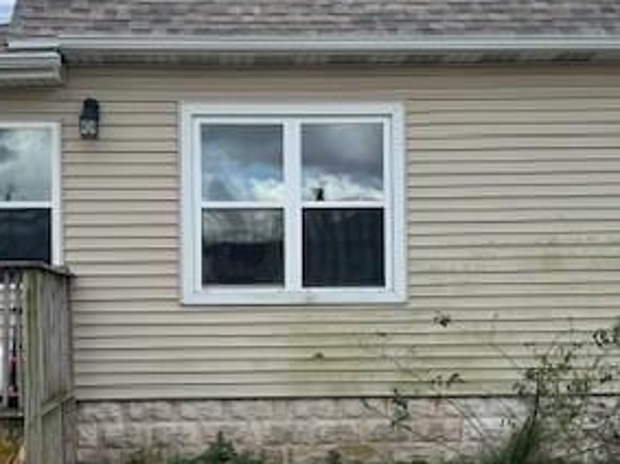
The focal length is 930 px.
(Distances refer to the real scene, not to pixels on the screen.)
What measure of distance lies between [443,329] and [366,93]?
1.99 metres

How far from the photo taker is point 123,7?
24.8ft

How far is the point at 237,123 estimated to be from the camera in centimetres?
747

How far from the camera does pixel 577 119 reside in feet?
25.3

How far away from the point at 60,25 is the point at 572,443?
17.2ft

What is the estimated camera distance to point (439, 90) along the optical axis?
7649 millimetres

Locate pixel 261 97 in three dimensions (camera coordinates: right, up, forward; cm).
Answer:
(-39, 107, 749)

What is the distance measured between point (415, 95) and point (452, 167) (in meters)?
0.65

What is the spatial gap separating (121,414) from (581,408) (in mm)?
3650

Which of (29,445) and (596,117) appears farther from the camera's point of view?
(596,117)

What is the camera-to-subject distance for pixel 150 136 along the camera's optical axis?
7.35m

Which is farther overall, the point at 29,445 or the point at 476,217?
the point at 476,217

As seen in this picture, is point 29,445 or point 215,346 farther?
point 215,346

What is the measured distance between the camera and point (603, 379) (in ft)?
24.8

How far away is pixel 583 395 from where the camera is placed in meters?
7.41

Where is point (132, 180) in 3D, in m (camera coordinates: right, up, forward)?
(-1.41, 0.40, 7.31)

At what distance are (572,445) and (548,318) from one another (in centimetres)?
103

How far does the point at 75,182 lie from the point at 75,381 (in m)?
1.56

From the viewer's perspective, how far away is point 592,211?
769cm

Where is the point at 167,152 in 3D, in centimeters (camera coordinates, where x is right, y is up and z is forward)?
(-113, 63, 736)

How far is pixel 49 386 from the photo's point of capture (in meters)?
6.21
